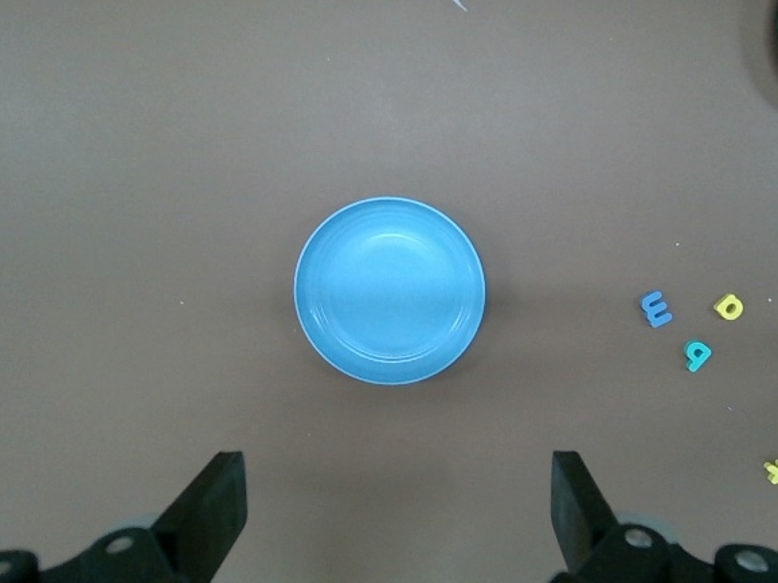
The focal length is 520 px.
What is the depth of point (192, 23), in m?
0.53
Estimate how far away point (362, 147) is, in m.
0.54
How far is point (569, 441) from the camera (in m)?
0.59
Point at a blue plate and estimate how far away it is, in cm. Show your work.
Position in the image: (390, 292)
Endpoints: (293, 291), (485, 291)
Apparent span = 485 - 293 = 192 px
True span ~ 20.0 cm
Depth = focal length * true span / apparent span = 520 * 20.0 / 192 = 54.2 cm
